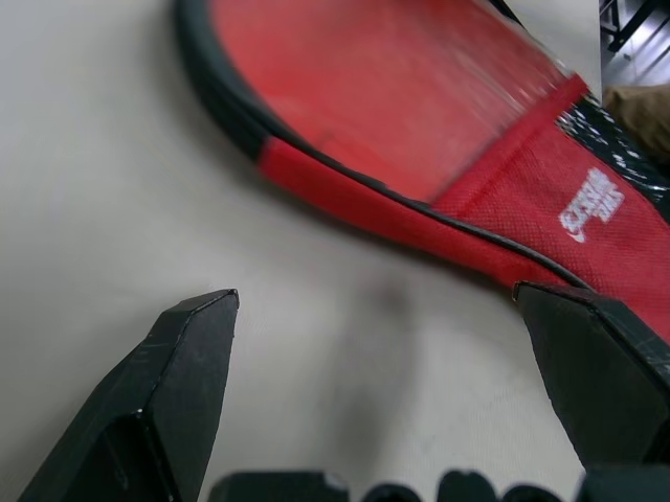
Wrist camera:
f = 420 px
### Is the point at (302, 371) more distant from the camera than 300 millimetres?
No

### What's the camera's distance to the point at (195, 315)? Report lengths in mm. Roughly is fine. Don't use digits.
Seventy-eight millimetres

### farther from camera: the point at (516, 22) or the point at (170, 231)?
The point at (516, 22)

### Please determine whether the point at (483, 238) is closer to the camera than the point at (376, 40).
Yes

### Camera distance of the point at (319, 136)? Report lengths in mm. Roughly is fine. Don't use digits.
One hundred twenty-seven millimetres

### The point at (170, 231) is how far from the point at (319, 136)? Report lengths in mm. Roughly is fine. Don't use digits.
Fifty-three millimetres

### What distance separates the point at (195, 315) from the point at (516, 22)? Report lengths in mm. Roughly is fine. Don't use digits.
Two hundred twenty-six millimetres

